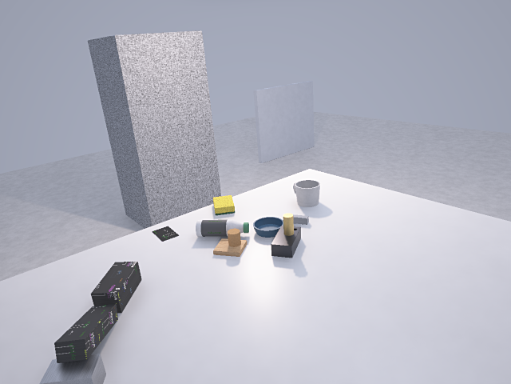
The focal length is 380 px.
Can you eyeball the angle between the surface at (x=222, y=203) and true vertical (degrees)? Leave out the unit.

89

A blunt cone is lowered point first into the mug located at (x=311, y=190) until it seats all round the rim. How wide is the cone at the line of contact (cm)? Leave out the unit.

7.6

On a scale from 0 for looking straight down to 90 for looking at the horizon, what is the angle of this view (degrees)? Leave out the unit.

69

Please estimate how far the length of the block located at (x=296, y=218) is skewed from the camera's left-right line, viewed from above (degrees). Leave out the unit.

22

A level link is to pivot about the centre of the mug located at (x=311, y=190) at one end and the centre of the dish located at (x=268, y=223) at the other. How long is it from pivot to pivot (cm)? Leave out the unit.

23.2

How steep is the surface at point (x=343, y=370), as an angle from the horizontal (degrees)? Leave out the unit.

0

